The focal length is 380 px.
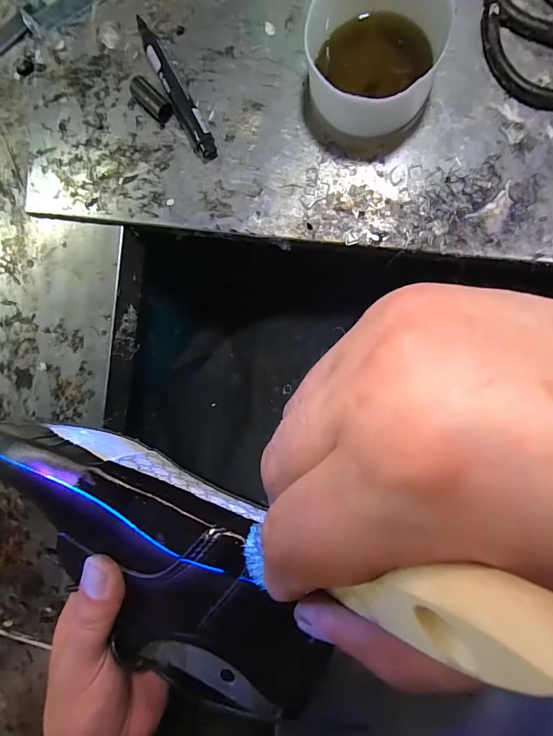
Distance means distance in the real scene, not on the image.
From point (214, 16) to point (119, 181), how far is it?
15.5 centimetres

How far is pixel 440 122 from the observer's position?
29.6cm

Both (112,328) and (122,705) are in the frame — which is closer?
(122,705)

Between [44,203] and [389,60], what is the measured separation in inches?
12.35

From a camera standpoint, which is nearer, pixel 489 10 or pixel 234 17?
pixel 489 10

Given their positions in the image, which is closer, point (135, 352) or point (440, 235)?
point (440, 235)

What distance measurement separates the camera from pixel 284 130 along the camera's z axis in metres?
0.314

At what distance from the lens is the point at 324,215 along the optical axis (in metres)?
0.313

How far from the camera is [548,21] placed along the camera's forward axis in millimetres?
277

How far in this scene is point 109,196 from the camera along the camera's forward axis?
33.9 cm

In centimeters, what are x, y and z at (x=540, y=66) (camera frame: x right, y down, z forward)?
(19.7, -22.6, 28.5)

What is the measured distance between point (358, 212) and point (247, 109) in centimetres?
12.7

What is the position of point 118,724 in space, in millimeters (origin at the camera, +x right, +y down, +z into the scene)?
(-85, 193, 204)

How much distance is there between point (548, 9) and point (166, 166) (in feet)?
1.025

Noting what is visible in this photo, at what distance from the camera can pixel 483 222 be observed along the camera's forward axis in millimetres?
296

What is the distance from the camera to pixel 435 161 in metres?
0.298

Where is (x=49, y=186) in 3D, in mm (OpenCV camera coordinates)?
(-207, -166, 348)

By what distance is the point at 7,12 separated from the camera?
0.353m

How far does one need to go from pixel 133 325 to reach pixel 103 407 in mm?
87

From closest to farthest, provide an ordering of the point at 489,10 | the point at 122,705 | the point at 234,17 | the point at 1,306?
1. the point at 122,705
2. the point at 489,10
3. the point at 234,17
4. the point at 1,306

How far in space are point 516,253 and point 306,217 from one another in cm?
16.6

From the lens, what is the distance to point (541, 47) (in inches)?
11.15

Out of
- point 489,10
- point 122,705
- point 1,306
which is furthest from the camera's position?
point 1,306
